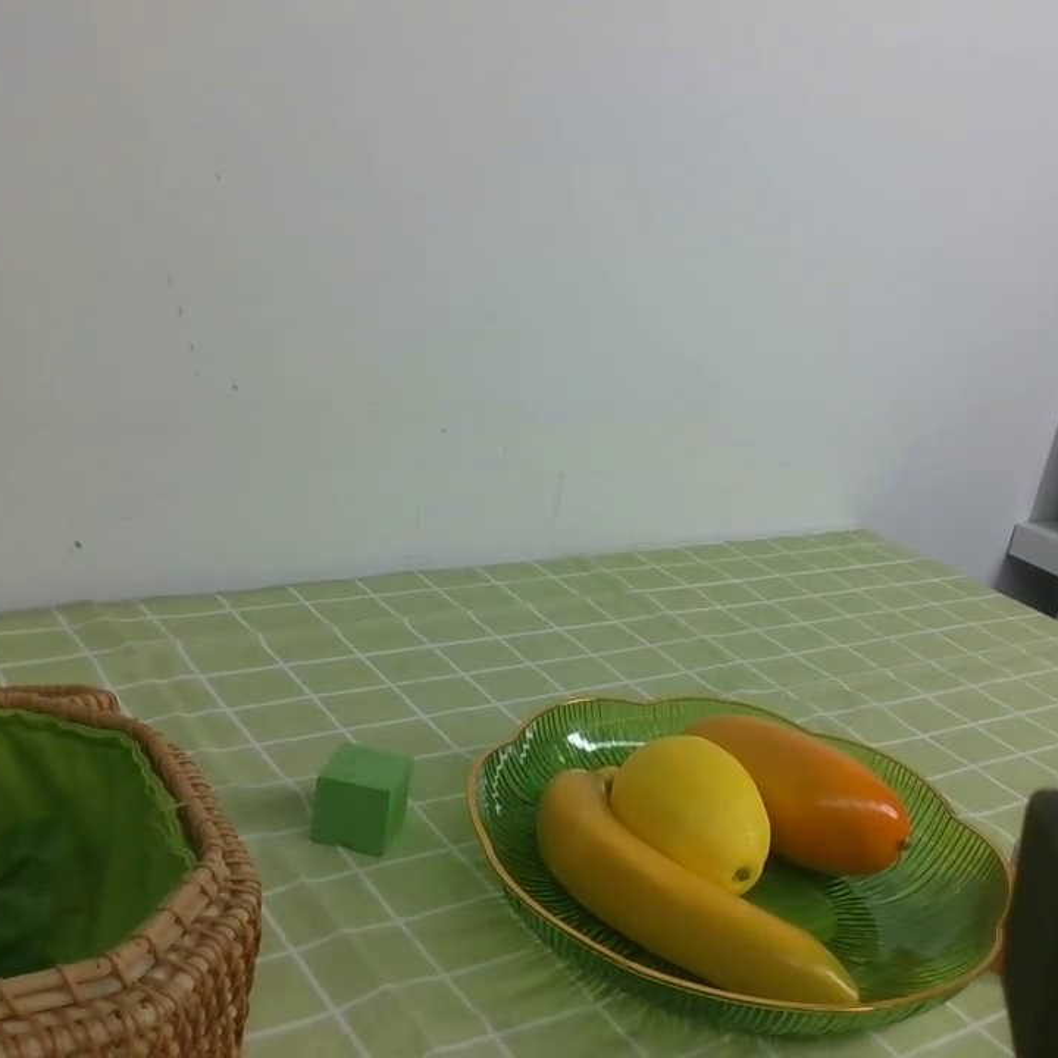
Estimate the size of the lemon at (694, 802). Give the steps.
Real size ≈ 7.3 cm
Endpoints: (627, 760), (767, 848)
Size in the image = √((767 - 627)² + (848 - 760)²) = 165 px
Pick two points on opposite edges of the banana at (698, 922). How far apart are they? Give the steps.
Real size ≈ 14.4 cm
Endpoints: (541, 802), (805, 1003)
Size in the image = √((805 - 541)² + (1003 - 802)²) = 332 px
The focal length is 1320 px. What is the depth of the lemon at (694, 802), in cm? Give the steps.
Depth = focal length × real size / size in the image = 1320 × 7.3 / 165 = 58.4 cm
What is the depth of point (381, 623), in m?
0.783
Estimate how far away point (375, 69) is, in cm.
72.3
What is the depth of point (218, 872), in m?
0.369
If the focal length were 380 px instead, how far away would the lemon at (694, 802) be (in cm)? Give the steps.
Depth = focal length × real size / size in the image = 380 × 7.3 / 165 = 16.8 cm
